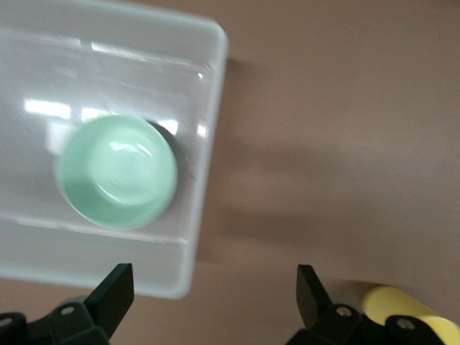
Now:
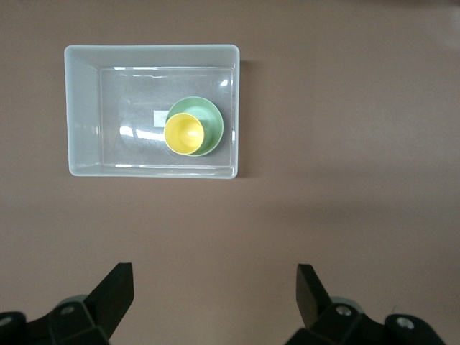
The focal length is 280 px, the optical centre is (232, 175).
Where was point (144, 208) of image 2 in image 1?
[13, 294]
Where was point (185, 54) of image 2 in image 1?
[112, 25]
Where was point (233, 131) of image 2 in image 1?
[193, 181]
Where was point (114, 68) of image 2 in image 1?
out of view
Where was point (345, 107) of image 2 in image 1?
[386, 169]
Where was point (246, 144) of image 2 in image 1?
[214, 207]
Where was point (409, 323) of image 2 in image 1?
on the gripper
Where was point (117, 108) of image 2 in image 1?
out of view
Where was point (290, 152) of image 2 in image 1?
[286, 229]
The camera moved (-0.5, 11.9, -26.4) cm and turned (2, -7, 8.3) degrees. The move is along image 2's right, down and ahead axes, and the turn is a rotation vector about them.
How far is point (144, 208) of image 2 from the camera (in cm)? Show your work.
In image 1: (13, 294)
Lens distortion: small
With the camera's turn undone = (13, 294) rotated by (-2, 7, -8.3) degrees = (79, 322)
Disparity in y = 322 - 208 = 114 px
Pixels from centre = 322 - 175 = 147 px
Depth = (focal length × move down - pixels from centre × move ahead) / disparity = (280 × 11.9 - 147 × (-26.4)) / 114 = (3332 - (-3880.8)) / 114 = 7212.8 / 114 = 63.3 cm
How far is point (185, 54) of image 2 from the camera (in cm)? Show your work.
In image 1: (112, 25)
Lens distortion: small
With the camera's turn undone = (112, 25) rotated by (-2, 7, -8.3) degrees = (134, 59)
Disparity in x = 134 - 185 = -51 px
Pixels from centre = 134 - 232 = -98 px
Depth = (focal length × move right - pixels from centre × move ahead) / disparity = (280 × (-0.5) - (-98) × (-26.4)) / (-51) = (-140 - 2587.2) / (-51) = -2727.2 / (-51) = 53.5 cm
